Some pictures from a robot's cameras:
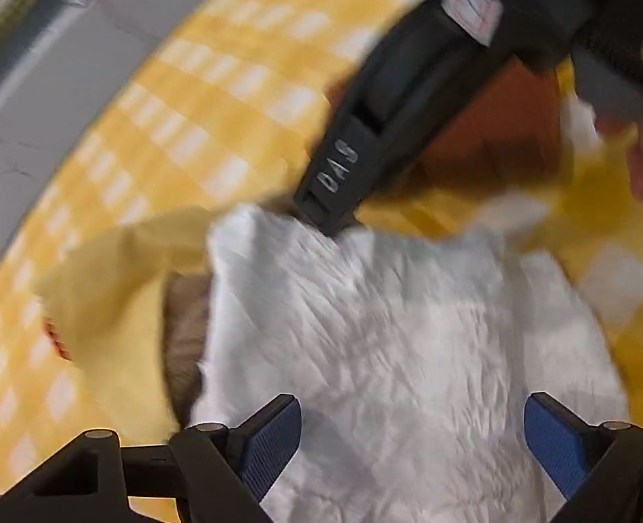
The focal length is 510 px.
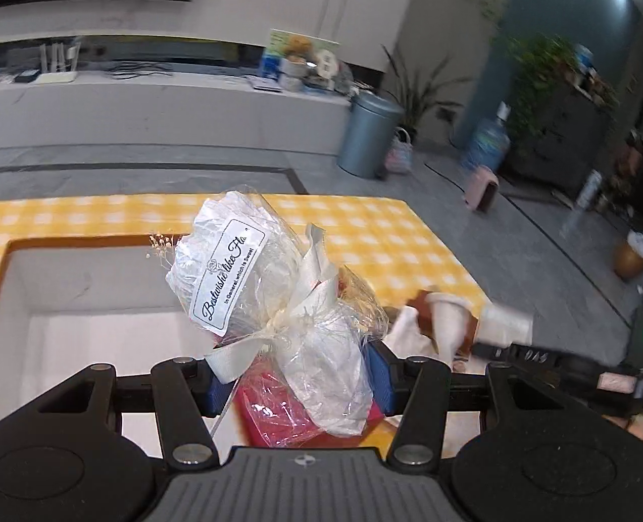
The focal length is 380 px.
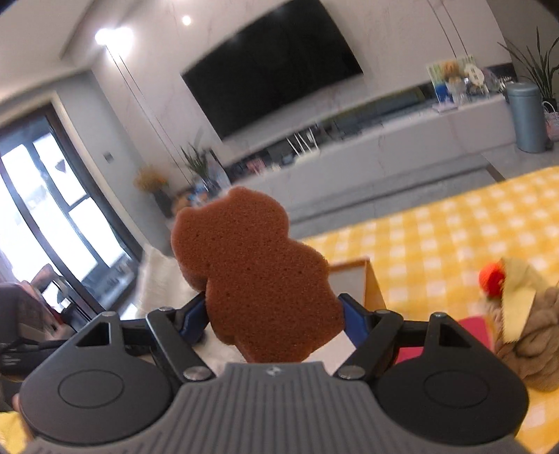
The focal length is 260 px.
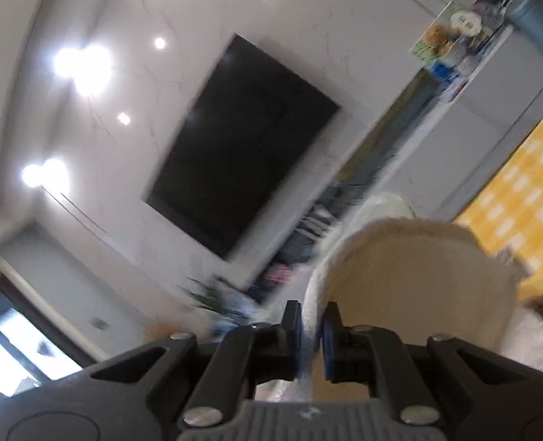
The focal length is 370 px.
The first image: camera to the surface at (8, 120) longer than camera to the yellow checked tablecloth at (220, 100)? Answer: yes
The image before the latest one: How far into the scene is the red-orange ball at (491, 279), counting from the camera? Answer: About 208 millimetres from the camera.
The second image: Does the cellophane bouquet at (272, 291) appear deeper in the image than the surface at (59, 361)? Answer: no
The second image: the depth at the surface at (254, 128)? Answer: The camera is 1623 millimetres from the surface at (254, 128).
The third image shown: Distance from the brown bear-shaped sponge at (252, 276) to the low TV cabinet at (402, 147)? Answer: Around 1523 millimetres.
